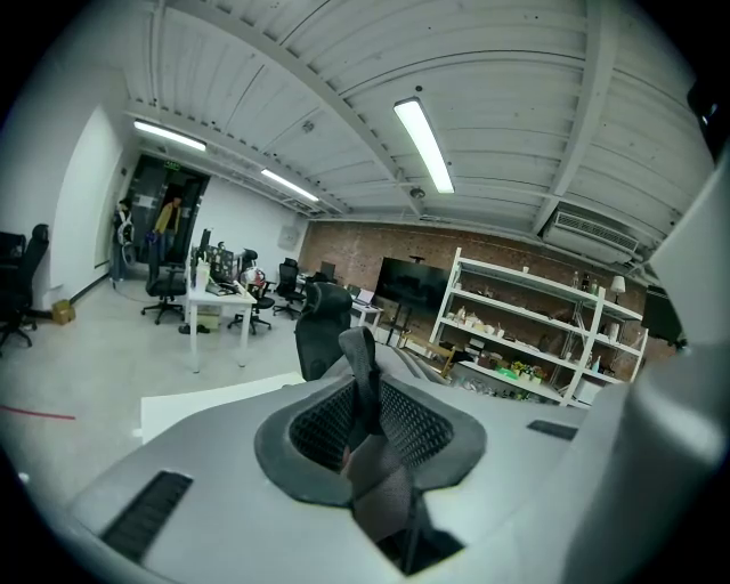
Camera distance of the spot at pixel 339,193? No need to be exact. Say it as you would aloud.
Three hundred sixty-three centimetres.
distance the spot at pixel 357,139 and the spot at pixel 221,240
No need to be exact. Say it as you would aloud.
Four hundred four centimetres.
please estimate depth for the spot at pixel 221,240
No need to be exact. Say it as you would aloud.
Three hundred fifty-one centimetres.
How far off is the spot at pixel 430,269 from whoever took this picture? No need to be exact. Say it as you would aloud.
Two hundred sixty-nine centimetres.
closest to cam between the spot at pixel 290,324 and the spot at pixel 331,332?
The spot at pixel 331,332.
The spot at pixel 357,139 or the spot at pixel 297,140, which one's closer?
The spot at pixel 357,139.
